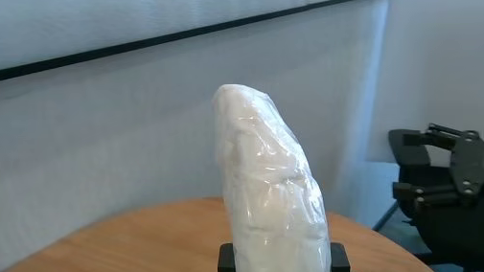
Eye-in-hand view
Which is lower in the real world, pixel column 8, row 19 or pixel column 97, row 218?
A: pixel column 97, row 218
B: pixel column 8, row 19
A
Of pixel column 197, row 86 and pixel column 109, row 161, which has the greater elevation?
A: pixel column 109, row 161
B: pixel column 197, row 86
B
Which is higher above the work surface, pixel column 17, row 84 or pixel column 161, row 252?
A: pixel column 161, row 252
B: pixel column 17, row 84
B
